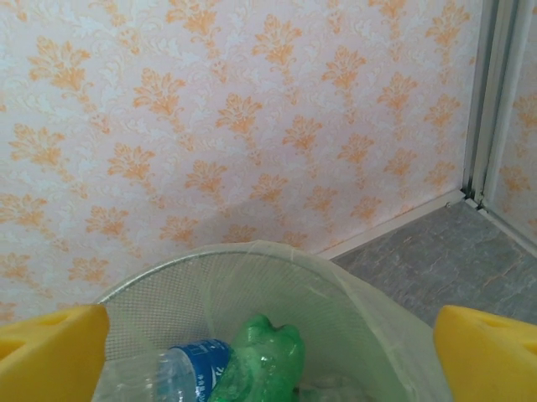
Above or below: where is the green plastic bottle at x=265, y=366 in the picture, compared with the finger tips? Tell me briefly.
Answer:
In the picture, the green plastic bottle at x=265, y=366 is below the finger tips.
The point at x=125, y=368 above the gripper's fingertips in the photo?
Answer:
No.
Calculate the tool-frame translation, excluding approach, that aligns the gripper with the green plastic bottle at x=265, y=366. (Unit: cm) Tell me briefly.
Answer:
Go 0.5 centimeters left and 15.1 centimeters down.
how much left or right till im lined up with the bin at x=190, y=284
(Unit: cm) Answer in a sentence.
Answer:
Laterally, the bin at x=190, y=284 lies away from the gripper tips by 6.7 centimeters left.
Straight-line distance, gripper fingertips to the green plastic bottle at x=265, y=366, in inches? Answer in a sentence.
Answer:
The gap between the jaw tips and the green plastic bottle at x=265, y=366 is about 7.1 inches.
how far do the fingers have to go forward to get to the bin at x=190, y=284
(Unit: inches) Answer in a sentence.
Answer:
Looking down the gripper's axis, the fingertips are behind the bin at x=190, y=284 by 5.6 inches.
